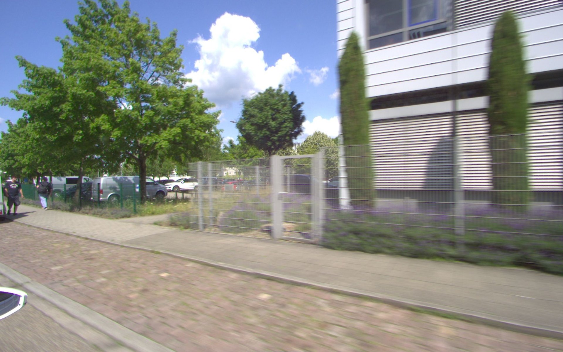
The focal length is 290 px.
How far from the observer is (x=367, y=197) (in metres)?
5.92

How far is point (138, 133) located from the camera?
15464mm

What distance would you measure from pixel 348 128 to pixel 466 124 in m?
3.27

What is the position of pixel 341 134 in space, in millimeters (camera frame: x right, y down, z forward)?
(1261, -969, 6136)

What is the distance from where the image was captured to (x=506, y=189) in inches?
211

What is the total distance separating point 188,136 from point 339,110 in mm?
9476

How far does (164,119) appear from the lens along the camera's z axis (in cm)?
1295

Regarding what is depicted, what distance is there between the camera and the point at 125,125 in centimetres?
1312

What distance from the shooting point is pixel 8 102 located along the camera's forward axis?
12.2 m

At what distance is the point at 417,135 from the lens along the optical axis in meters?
7.50

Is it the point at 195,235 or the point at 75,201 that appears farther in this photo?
the point at 75,201

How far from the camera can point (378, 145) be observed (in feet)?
26.3

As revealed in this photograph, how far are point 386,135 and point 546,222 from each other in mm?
4275

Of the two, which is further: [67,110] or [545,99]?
[67,110]

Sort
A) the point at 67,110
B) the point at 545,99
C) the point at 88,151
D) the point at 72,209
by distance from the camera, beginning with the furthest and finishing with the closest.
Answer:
the point at 88,151, the point at 72,209, the point at 67,110, the point at 545,99

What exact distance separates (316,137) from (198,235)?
42475 millimetres

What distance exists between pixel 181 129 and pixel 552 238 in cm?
1306

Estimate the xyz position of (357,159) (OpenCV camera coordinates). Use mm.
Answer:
(1547, -431, 5866)

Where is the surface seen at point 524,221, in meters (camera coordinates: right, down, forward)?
(3.89, 0.61, 4.61)

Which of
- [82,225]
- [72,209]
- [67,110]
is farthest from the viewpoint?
[72,209]

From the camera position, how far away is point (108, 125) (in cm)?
1222

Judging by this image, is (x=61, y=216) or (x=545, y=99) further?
(x=61, y=216)

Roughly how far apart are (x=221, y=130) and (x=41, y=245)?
1234 centimetres
